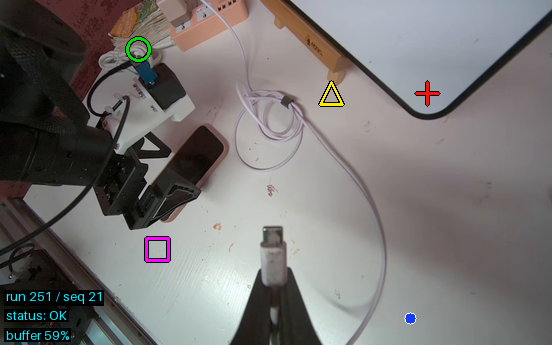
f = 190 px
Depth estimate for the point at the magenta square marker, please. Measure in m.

0.299 m

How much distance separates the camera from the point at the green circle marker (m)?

0.398 m

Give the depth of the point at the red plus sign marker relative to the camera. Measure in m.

0.175 m

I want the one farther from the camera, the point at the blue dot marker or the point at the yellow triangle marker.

the point at the yellow triangle marker

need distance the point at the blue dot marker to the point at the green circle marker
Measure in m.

0.592 m

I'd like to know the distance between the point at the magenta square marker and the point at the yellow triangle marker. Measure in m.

0.345 m

